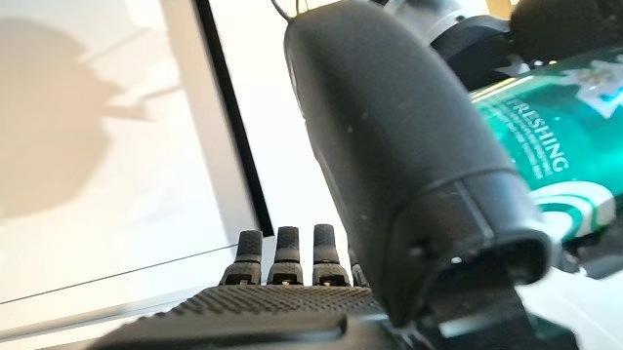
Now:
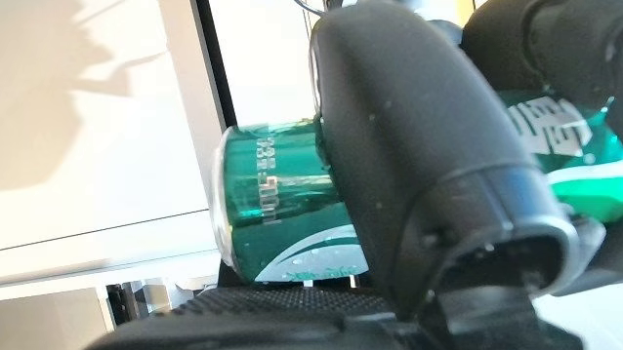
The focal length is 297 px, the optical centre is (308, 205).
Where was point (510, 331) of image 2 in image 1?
on the gripper
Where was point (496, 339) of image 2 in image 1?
on the gripper
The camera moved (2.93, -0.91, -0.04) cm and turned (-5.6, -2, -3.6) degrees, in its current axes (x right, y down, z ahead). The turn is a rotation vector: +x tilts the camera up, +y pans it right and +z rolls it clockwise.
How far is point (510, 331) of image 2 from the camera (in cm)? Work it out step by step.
In image 1: it moves with the camera, so can't triangulate
Depth ≈ 5.2 cm
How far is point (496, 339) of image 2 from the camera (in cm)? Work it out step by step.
In image 1: it moves with the camera, so can't triangulate
Depth ≈ 5.2 cm
